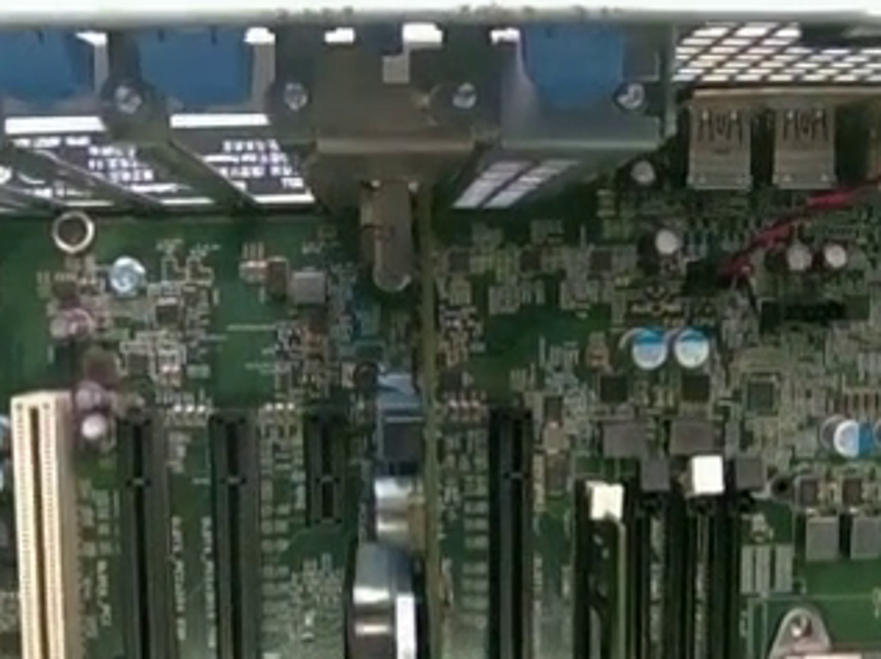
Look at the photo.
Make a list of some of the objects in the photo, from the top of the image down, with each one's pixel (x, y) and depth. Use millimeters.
blue capacitor: [648, 351]; 239 mm
black memory slot: [326, 432]; 244 mm

